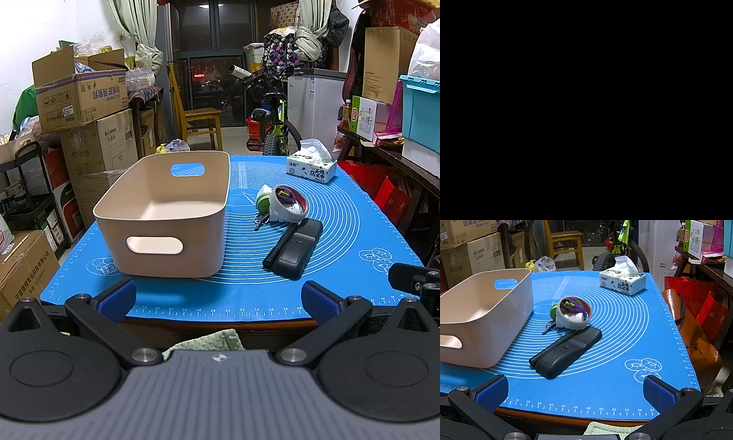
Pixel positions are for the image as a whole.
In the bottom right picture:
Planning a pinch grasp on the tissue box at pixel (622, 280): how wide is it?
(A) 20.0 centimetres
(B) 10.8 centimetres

B

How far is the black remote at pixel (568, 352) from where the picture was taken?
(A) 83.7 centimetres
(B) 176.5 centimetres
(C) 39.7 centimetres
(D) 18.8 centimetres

C

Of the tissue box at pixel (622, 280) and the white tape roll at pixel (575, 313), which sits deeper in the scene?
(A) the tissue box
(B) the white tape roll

A

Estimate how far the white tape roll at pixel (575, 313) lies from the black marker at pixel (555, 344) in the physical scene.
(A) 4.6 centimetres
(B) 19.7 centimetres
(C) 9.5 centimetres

C

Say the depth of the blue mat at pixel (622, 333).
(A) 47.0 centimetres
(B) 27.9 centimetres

A

